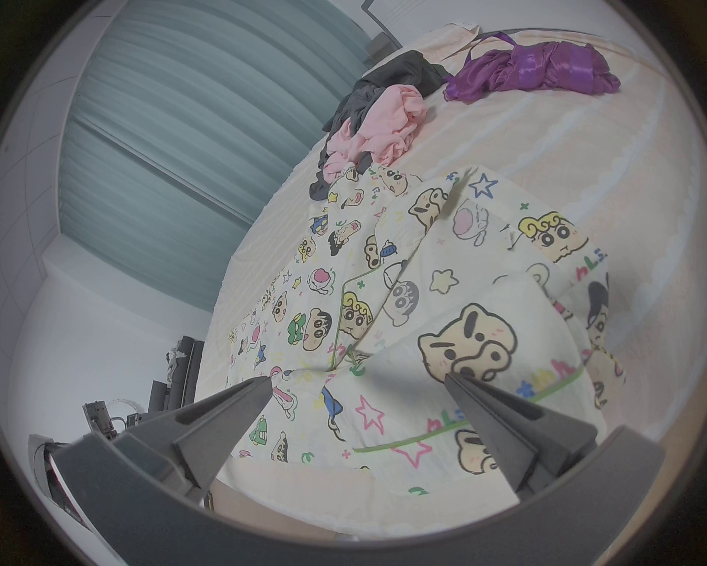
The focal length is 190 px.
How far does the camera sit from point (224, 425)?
51 millimetres

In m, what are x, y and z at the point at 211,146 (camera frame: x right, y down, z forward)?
(-1.076, -1.033, 1.035)

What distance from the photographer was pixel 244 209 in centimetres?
146.0

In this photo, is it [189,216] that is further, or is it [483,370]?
[189,216]

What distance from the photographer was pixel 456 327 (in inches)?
4.04

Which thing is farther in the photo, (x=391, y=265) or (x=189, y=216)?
(x=189, y=216)

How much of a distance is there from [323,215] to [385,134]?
0.583 ft

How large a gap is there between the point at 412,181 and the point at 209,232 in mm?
1944

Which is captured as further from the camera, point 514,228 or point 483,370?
point 514,228

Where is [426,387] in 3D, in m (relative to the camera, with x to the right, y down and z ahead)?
(0.043, 0.061, 0.099)

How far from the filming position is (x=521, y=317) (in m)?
0.080

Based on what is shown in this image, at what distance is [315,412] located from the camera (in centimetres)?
16.1

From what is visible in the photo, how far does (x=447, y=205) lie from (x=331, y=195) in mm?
219

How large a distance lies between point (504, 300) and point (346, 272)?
16.4cm

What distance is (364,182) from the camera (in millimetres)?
258

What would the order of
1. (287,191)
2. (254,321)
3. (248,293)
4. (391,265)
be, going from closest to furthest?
(391,265)
(254,321)
(248,293)
(287,191)

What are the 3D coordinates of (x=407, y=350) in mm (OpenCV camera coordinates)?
(35, 44, 117)

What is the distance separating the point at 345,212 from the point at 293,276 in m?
0.151

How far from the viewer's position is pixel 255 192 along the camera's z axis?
138.9cm

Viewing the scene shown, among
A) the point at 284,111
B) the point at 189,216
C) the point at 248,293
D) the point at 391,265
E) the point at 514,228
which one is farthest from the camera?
the point at 189,216

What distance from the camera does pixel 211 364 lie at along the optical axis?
614 millimetres

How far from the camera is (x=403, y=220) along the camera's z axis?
0.182 m

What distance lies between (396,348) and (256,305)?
1.342 feet
